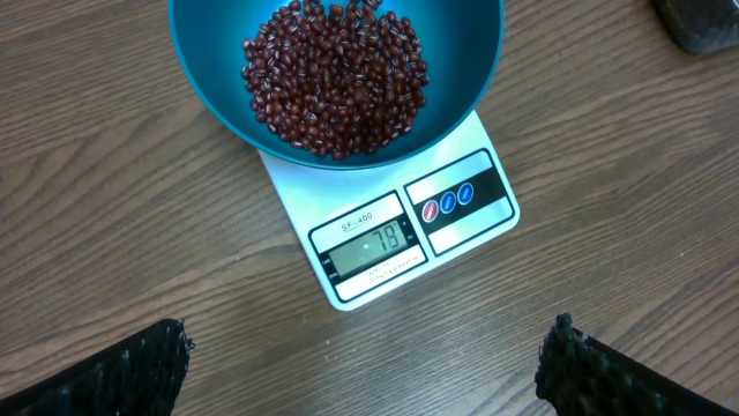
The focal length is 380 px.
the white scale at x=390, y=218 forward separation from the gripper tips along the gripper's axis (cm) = 16.0
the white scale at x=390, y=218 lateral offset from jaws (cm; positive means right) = 1.4
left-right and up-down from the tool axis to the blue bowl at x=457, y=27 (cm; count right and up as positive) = [5.4, 7.2]
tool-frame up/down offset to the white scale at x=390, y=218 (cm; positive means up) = -4.8
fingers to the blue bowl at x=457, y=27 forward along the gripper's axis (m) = 0.187
